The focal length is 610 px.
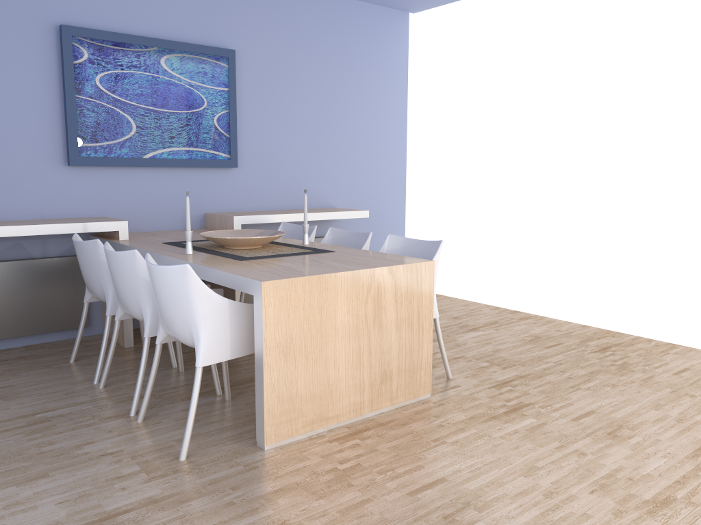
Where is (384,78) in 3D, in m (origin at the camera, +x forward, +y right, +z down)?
(5.75, 0.32, -1.75)

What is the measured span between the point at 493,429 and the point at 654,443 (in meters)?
0.68

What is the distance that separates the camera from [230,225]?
446cm

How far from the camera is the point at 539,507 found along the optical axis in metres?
2.11

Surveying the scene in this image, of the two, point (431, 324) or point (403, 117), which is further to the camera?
point (403, 117)

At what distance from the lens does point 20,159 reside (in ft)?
12.8

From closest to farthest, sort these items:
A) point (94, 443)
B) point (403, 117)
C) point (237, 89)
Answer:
point (94, 443)
point (237, 89)
point (403, 117)

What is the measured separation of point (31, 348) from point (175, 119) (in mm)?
1867

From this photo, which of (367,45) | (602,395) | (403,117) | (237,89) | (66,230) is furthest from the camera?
(403,117)

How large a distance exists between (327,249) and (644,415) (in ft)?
6.01

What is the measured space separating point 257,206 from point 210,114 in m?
0.84

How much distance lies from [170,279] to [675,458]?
219 cm

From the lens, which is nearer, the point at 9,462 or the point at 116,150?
the point at 9,462

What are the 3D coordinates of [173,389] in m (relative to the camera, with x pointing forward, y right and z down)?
(3.25, -0.95, 0.68)

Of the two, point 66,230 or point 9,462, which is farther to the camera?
point 66,230

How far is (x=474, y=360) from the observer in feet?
12.4

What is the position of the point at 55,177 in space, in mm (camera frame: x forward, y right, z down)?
(4058, -1970, -570)

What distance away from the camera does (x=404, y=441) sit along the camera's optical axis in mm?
2636

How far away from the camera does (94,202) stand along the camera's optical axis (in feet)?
13.9

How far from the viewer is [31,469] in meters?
2.36

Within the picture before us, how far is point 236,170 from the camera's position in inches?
193

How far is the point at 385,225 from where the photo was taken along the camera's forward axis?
5979mm

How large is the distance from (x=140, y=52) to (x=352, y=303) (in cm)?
268
